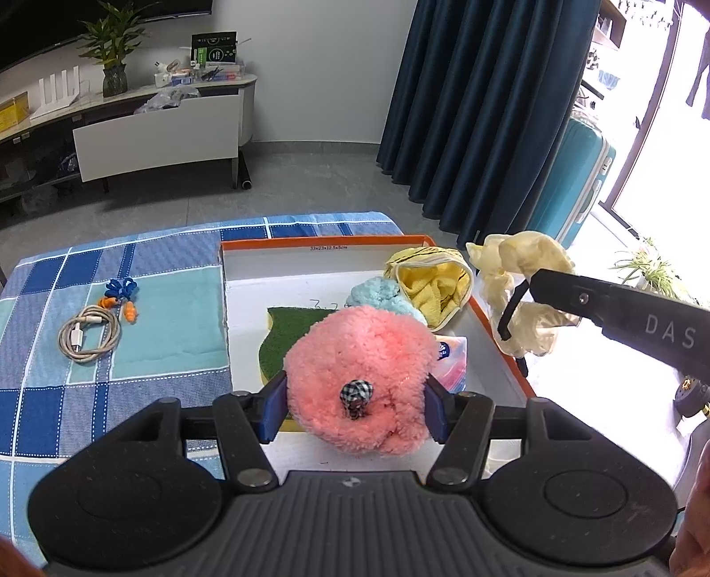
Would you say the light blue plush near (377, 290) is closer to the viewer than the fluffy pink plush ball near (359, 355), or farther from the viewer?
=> Farther.
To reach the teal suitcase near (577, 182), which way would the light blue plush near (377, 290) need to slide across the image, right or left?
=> Right.
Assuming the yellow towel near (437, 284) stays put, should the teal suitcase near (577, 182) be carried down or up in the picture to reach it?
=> Down.
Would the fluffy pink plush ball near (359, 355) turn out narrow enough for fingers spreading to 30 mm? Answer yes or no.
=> No.
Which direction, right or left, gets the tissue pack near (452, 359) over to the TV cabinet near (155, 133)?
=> Left.
